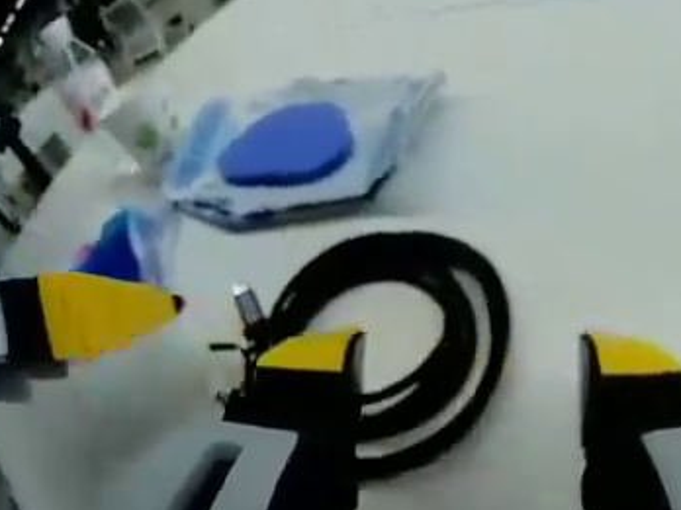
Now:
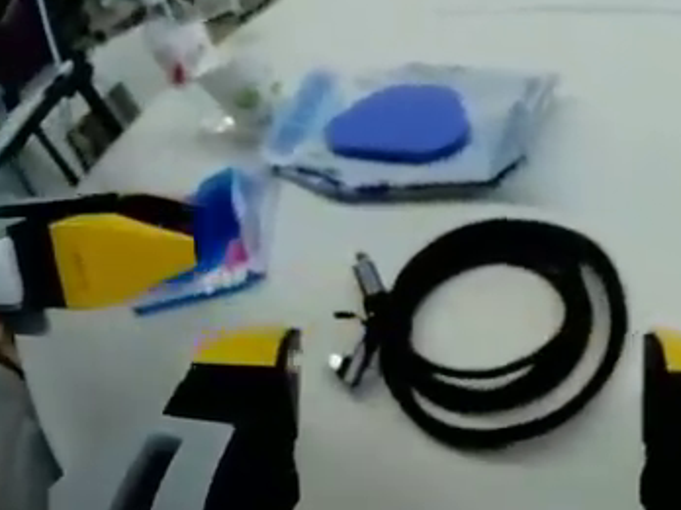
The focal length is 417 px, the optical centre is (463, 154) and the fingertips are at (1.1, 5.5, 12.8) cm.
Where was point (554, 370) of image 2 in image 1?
[441, 386]
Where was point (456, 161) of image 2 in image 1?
[338, 176]
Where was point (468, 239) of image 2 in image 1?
[344, 257]
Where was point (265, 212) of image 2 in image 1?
[165, 248]
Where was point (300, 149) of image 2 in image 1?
[197, 182]
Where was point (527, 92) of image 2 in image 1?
[408, 96]
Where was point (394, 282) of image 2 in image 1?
[272, 308]
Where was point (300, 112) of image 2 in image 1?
[197, 145]
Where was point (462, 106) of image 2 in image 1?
[346, 119]
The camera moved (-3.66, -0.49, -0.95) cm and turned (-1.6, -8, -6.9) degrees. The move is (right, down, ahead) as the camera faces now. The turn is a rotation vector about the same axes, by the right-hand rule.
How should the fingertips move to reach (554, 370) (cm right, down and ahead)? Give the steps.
In image 1: (441, 386)
Lens distortion: too large to triangulate
Depth ≈ 14.4 cm
Right of the camera ≈ 3.6 cm
Down from the camera ≈ 8.4 cm
Offset = (right, down, depth) − fingertips = (3.6, 8.4, 14.4) − (1.1, 5.5, 12.8) = (2.5, 2.9, 1.6) cm
If I closed now, would that point be between the fingertips? no
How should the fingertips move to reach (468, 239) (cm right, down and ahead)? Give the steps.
In image 1: (344, 257)
Lens distortion: too large to triangulate
Depth ≈ 20.0 cm
Right of the camera = (x − centre x) × depth / focal length = (468 − 463) × 20.0 / 417 = 0.2 cm
Down from the camera = (y − centre y) × depth / focal length = (239 − 154) × 20.0 / 417 = 4.1 cm
Offset = (right, down, depth) − fingertips = (0.2, 4.1, 20.0) − (1.1, 5.5, 12.8) = (-0.9, -1.4, 7.2) cm
If I closed now, would that point be between the fingertips? no
